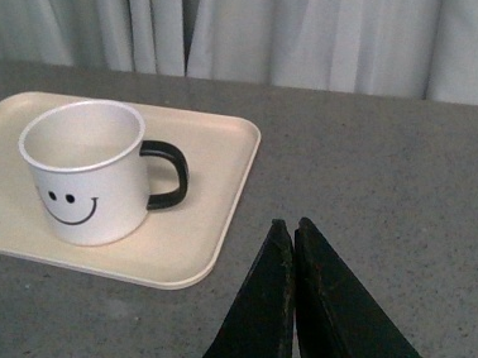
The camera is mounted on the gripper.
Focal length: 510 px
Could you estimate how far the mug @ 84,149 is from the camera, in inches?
Roughly 17.7 in from the viewpoint.
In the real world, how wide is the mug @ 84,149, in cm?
Around 10.1 cm across.
